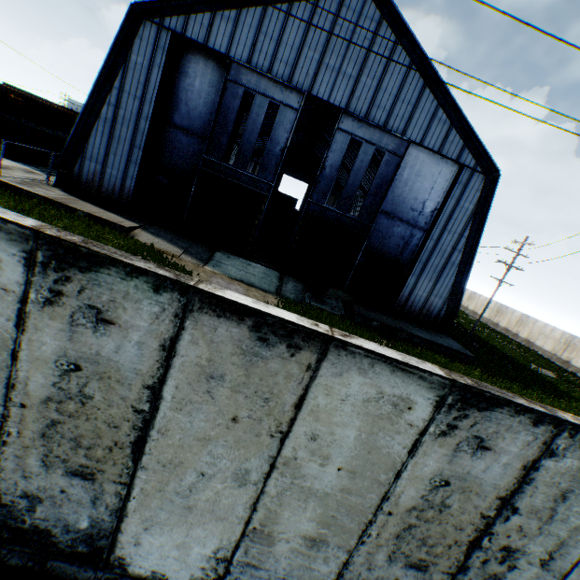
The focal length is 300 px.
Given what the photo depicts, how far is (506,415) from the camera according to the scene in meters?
2.81

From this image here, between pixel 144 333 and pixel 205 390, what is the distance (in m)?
0.73

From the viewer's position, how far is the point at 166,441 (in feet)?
9.28

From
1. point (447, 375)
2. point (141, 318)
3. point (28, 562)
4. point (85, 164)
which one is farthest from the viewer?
point (85, 164)

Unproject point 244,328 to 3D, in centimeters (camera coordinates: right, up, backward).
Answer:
(-39, -33, -255)

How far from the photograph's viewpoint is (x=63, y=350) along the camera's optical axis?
2575 millimetres

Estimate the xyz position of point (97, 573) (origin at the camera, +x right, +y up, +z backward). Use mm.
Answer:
(-2089, -3091, -3261)

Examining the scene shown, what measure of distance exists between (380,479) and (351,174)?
1841 cm

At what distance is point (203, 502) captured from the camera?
3028 mm

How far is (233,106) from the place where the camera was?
1765 cm

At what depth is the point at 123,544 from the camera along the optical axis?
124 inches

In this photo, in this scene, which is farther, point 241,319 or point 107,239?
point 107,239

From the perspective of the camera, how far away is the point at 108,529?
3.10 metres

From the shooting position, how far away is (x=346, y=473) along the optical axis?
2961 millimetres

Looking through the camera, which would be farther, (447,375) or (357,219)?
(357,219)

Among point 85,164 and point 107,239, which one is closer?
point 107,239

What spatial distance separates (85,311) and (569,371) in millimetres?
42947

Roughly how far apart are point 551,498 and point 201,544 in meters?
3.71

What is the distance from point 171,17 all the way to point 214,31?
240cm

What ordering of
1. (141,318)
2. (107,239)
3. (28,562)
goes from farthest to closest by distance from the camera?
1. (107,239)
2. (28,562)
3. (141,318)

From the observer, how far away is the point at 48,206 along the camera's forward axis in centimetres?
1543

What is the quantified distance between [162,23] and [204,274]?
1420 centimetres

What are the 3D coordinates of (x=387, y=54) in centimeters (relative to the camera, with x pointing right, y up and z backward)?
(561, 1354, -1720)
